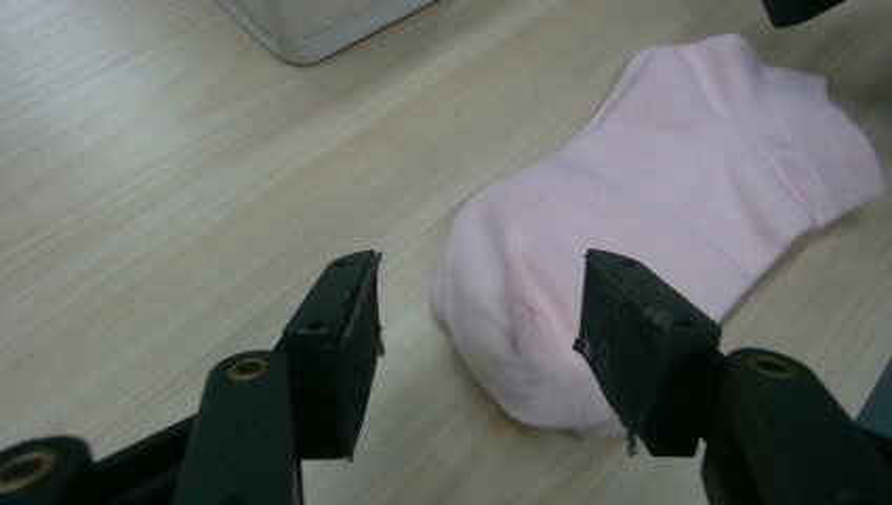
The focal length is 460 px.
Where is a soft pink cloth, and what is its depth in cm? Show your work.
Location: (716, 163)
Endpoints: (570, 141), (725, 313)
Apparent size = √((725 - 570)² + (313 - 141)²) = 232 px
Actual size ≈ 8.5 cm
Depth = focal length × actual size / apparent size = 460 × 8.5 / 232 = 16.9 cm
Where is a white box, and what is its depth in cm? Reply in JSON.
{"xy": [306, 28], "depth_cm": 18.9}
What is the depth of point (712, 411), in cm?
6.9
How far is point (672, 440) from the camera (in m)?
0.073
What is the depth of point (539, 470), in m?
0.129
